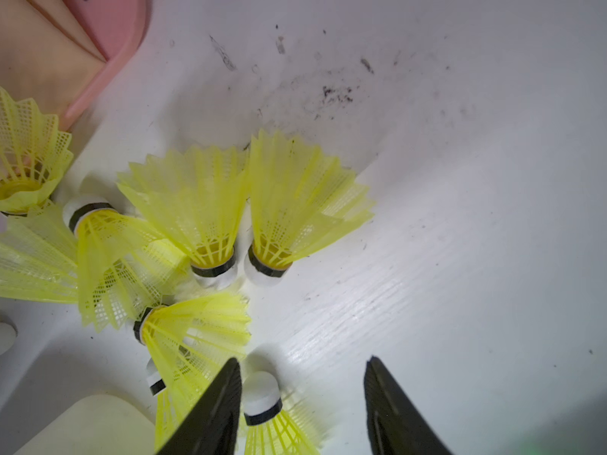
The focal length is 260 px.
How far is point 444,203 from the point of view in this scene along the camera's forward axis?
145 mm

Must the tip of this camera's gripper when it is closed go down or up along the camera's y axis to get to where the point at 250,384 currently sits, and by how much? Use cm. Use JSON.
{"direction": "down", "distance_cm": 4.8}

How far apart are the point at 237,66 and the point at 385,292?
0.503 ft

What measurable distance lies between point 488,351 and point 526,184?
9.6 cm

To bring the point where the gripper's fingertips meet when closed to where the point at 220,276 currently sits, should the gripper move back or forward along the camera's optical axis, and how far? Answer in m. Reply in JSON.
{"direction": "forward", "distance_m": 0.055}

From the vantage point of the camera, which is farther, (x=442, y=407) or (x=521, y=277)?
(x=442, y=407)

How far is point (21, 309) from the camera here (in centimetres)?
21.2

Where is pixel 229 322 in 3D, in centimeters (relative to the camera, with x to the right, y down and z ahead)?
(-5.2, 6.2, 17.8)

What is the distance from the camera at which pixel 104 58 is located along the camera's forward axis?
0.489 ft

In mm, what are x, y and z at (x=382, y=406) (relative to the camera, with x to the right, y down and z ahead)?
(24, 52, 80)

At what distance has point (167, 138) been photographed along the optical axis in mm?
159

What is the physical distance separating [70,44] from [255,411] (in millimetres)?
232

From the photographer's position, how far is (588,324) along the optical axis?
0.149 m

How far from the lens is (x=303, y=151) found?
0.148m

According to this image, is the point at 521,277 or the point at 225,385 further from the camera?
the point at 521,277

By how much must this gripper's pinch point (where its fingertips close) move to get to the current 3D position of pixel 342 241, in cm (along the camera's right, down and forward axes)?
(2.5, -4.2, 6.3)

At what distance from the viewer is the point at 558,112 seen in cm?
12.8

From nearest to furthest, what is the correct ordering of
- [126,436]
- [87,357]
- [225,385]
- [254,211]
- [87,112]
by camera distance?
[225,385]
[254,211]
[87,112]
[126,436]
[87,357]

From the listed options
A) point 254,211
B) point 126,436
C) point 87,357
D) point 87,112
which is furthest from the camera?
point 87,357

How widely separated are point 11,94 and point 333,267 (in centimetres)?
22.7

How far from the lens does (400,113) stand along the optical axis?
0.451 ft

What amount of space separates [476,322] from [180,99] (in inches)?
8.64

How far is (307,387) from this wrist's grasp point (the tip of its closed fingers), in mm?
110

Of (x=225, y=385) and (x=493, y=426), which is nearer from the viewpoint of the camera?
(x=225, y=385)

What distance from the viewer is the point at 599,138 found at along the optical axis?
0.419 feet

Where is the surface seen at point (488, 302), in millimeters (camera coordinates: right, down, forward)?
(110, 41, 154)

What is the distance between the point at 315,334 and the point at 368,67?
155 mm
